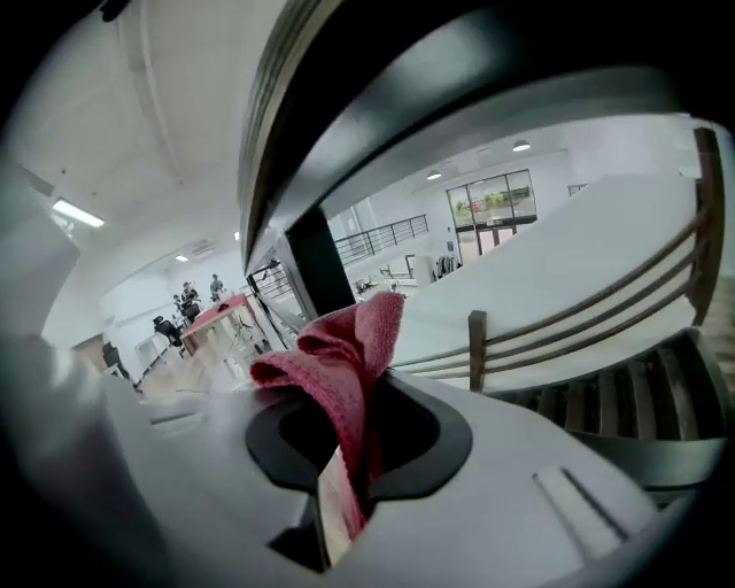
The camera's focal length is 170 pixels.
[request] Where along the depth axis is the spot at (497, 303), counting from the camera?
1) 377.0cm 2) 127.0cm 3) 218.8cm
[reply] 2)
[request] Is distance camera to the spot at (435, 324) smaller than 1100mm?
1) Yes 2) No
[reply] 2)
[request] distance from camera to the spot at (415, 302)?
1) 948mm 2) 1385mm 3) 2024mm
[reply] 3)
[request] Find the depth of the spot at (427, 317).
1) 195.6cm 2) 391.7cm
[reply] 1)
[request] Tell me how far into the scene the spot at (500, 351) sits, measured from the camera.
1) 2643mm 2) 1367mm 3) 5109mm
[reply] 2)
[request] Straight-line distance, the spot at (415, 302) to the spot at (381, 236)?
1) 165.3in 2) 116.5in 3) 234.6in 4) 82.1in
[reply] 1)
